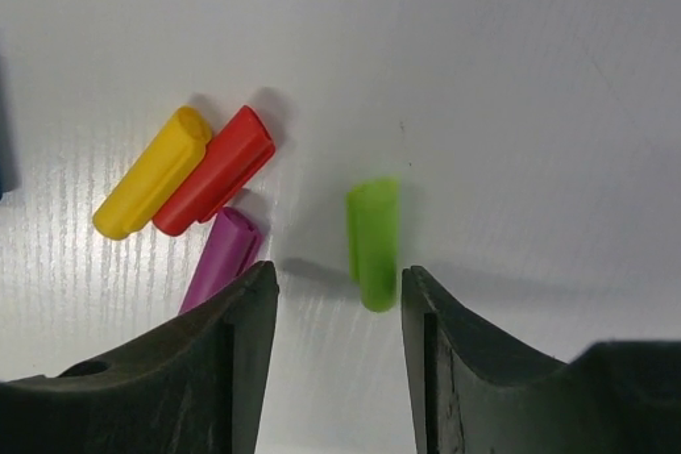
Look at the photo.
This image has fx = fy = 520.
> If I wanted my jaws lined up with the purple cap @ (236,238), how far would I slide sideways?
My estimate is 0.031 metres left.
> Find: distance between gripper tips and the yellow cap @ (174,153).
About 0.057 metres.
